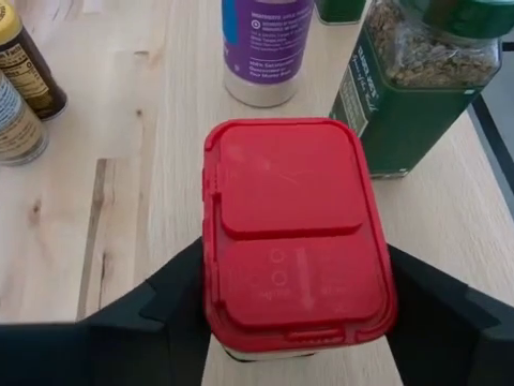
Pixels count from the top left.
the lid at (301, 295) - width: 1.8 inches
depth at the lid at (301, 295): 3.2 inches
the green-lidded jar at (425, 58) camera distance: 4.7 inches
